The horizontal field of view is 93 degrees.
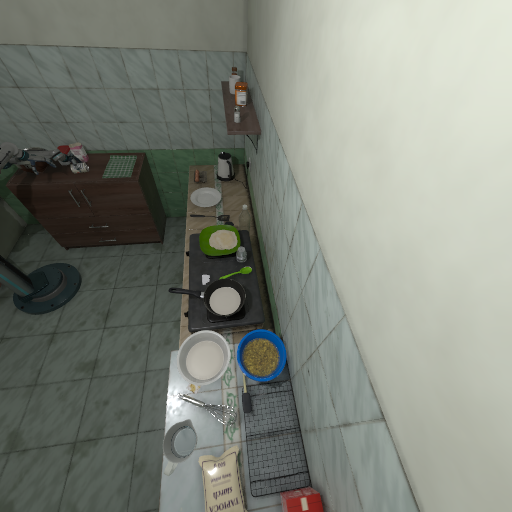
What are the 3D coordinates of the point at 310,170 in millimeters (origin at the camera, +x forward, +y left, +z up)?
(714, -161, 252)

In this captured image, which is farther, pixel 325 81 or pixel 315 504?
pixel 315 504

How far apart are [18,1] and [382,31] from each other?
2.317m

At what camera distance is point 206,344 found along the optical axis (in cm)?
118.4

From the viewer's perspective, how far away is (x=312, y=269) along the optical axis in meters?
0.748

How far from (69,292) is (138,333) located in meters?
0.804

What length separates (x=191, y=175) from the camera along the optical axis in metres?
2.370

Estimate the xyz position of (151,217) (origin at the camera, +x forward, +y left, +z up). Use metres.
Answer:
(2.365, 1.022, 0.377)

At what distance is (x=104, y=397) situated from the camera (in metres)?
1.804

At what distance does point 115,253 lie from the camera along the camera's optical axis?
2607 millimetres

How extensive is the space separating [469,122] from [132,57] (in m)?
2.270

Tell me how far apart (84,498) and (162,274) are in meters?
1.638

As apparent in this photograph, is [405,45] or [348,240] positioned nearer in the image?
[405,45]

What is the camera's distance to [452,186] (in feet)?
0.918

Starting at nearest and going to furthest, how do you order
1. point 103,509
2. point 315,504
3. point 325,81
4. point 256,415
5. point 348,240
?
point 348,240, point 325,81, point 315,504, point 256,415, point 103,509

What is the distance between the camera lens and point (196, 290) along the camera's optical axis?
1.439m

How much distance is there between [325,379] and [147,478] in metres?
1.630

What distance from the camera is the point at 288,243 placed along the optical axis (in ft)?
3.315

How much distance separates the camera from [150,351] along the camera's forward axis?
202.0 centimetres

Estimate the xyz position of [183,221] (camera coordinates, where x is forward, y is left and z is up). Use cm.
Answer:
(295.2, 88.5, 42.1)

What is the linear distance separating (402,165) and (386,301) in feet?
0.715

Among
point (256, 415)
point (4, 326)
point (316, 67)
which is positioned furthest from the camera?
point (4, 326)

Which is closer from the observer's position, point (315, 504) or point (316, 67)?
point (316, 67)
